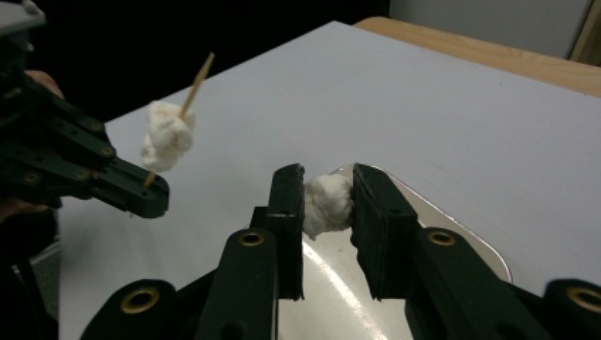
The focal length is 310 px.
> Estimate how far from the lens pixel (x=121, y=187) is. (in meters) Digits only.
0.177
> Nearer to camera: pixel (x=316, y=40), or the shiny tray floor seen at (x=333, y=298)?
shiny tray floor seen at (x=333, y=298)
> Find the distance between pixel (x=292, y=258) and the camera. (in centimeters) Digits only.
7.6
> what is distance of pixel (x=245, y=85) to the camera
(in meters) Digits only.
0.465
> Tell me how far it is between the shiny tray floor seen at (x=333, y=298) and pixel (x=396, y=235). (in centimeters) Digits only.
15.1
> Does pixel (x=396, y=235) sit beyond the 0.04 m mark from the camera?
yes
